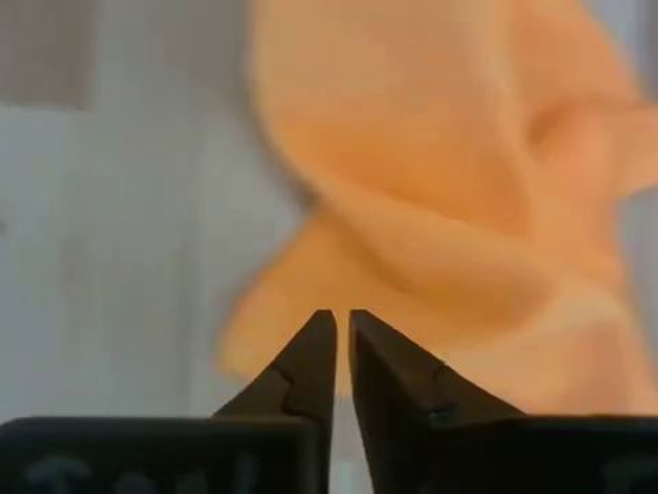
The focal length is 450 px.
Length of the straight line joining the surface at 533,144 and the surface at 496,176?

Around 27 mm, point to point.

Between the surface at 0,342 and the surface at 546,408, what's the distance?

approx 240 mm

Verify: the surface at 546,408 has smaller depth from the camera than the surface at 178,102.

no

